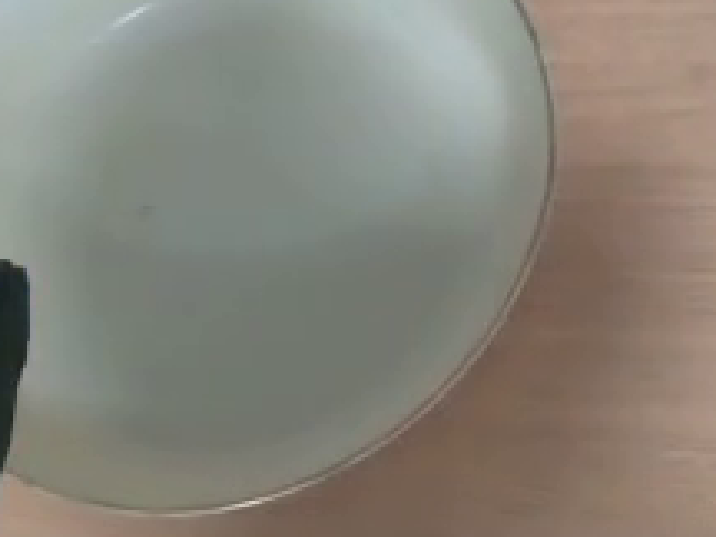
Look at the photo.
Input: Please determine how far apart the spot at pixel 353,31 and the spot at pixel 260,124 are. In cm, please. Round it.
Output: 3
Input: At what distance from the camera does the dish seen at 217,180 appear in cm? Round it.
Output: 25
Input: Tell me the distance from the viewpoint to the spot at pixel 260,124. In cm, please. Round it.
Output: 25
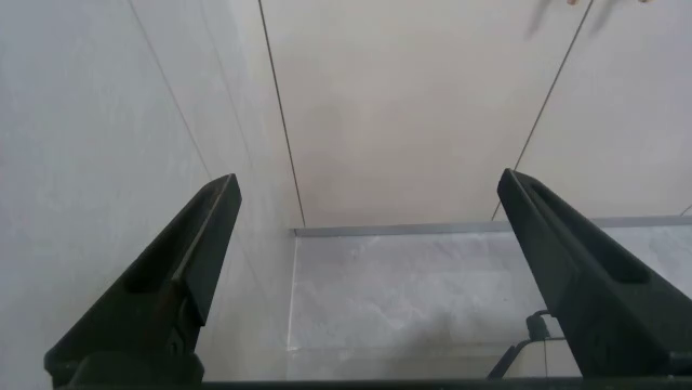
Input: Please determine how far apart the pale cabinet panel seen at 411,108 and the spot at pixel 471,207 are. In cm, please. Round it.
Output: 29
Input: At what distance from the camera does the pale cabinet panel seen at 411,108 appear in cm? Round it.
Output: 50
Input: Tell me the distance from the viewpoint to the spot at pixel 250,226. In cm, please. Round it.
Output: 42
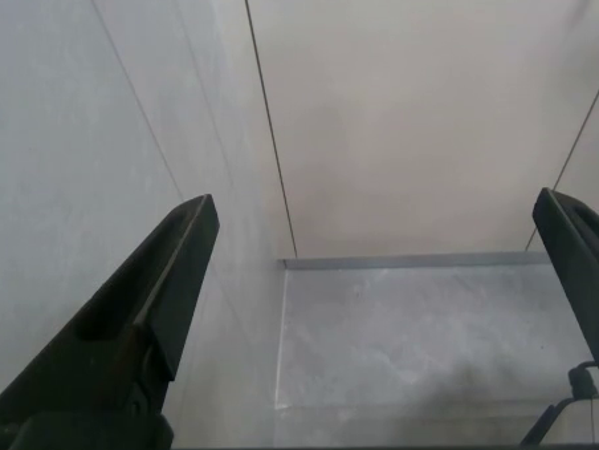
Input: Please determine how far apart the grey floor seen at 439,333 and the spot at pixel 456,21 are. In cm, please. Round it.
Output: 50
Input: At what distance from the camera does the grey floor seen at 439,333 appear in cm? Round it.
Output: 72
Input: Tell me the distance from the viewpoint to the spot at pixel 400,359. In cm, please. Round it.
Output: 70
